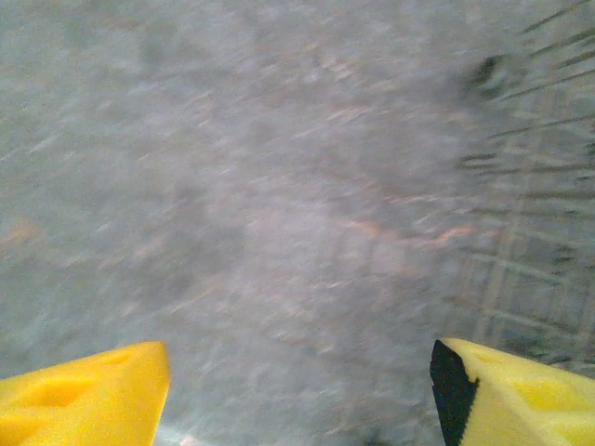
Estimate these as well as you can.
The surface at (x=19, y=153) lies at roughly 22.4 cm from the camera.
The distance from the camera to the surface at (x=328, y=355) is 29.2 cm.
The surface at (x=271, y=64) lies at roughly 26.6 cm from the camera.
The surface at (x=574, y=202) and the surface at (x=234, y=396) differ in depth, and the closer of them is the surface at (x=234, y=396).
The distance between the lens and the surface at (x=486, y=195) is 32.7 cm.
